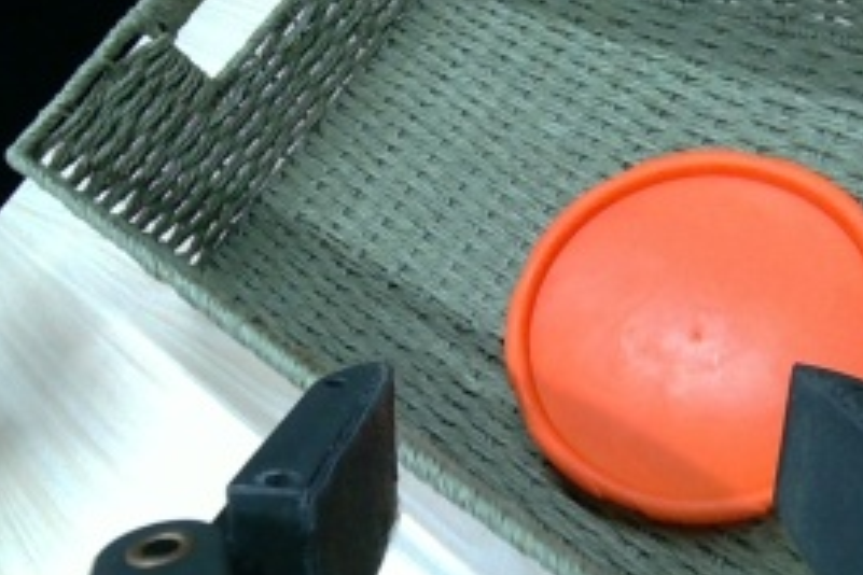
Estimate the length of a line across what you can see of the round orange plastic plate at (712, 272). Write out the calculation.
Real size ≈ 15.0 cm
Edges: (554, 464), (846, 194)
Apparent size = √((846 - 554)² + (464 - 194)²) = 398 px
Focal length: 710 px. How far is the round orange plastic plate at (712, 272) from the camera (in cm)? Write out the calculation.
Depth = focal length · real size / apparent size = 710 · 15.0 / 398 = 26.8 cm
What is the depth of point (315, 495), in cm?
6.9
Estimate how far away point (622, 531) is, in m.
0.268
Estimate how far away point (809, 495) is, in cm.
9.3
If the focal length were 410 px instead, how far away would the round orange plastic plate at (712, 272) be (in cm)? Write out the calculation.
Depth = focal length · real size / apparent size = 410 · 15.0 / 398 = 15.5 cm
